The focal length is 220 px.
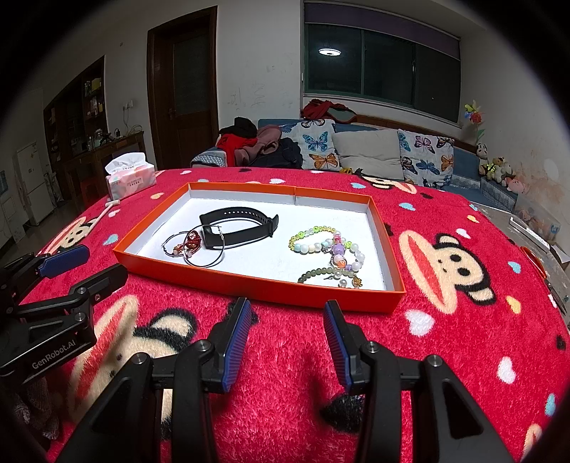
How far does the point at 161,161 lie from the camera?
214.9cm

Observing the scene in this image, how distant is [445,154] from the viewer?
1.45 m

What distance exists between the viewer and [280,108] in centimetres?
175.0

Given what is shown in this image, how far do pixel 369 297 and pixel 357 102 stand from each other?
8.580ft

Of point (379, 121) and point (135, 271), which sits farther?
point (379, 121)

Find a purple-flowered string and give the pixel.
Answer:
[341, 253]

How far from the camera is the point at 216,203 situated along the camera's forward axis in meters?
0.34

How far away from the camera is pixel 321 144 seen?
161.6cm

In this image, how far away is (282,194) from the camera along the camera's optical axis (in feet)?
1.08

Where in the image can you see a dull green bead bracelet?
(321, 271)

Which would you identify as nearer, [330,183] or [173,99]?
[330,183]

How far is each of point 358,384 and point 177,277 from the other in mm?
184

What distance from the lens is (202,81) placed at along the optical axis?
177.8 cm

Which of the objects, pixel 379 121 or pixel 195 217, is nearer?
pixel 195 217

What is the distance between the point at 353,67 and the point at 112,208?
2.82 metres

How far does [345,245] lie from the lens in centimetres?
25.6

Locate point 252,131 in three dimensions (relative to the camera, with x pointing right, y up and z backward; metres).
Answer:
(-0.252, 0.860, -1.465)

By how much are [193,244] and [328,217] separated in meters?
0.19

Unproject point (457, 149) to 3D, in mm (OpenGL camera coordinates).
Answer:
(1680, 943, -1491)
